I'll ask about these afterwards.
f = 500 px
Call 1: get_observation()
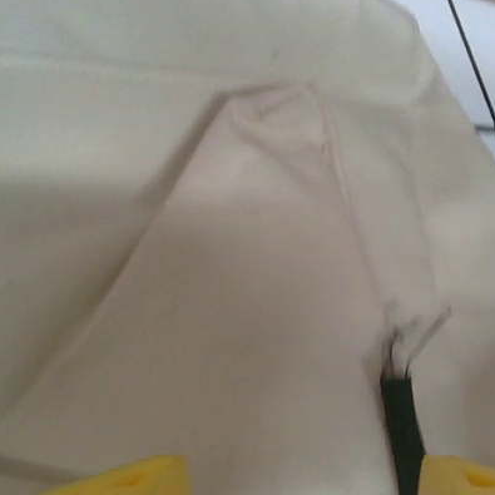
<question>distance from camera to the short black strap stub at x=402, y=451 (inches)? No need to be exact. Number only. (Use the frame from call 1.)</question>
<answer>6</answer>
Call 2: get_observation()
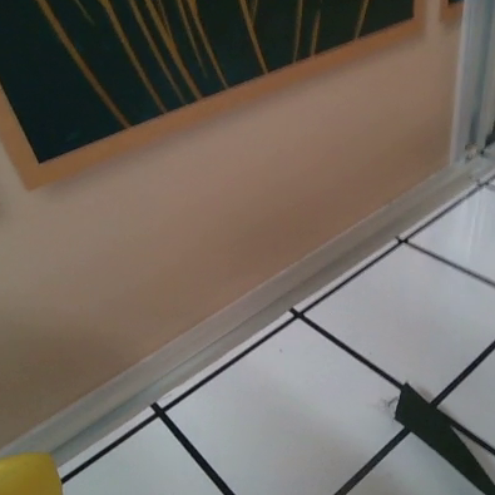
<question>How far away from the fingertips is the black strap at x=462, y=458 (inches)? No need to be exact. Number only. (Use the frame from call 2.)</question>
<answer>6</answer>
